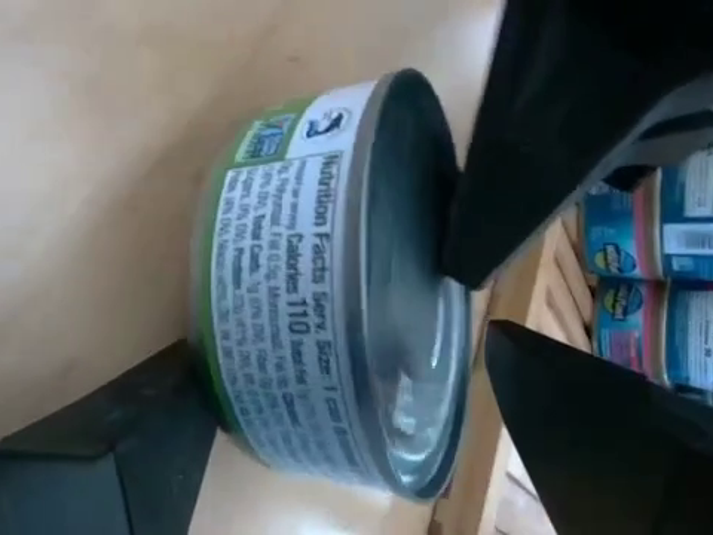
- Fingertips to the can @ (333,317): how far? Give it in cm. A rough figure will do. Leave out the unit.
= 4
